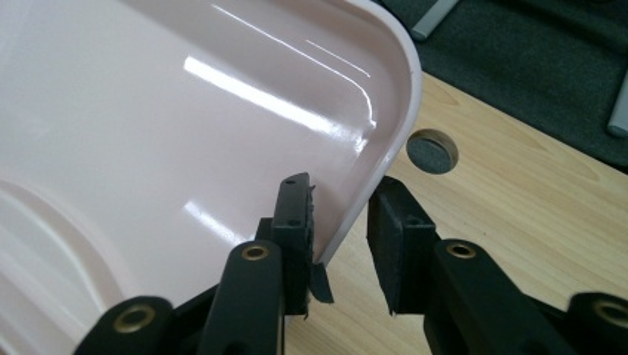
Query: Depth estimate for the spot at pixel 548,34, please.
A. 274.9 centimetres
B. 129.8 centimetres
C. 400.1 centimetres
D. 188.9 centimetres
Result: B
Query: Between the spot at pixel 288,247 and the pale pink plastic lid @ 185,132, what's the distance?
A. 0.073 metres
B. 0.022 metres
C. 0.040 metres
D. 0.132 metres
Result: D
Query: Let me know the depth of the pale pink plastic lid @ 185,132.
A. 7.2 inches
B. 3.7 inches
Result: A
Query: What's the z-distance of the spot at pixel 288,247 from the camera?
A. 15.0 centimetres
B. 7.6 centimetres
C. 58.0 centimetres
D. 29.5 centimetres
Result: B
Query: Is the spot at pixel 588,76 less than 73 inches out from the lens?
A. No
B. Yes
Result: B
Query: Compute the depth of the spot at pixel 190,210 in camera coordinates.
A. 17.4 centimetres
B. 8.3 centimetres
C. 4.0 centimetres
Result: A
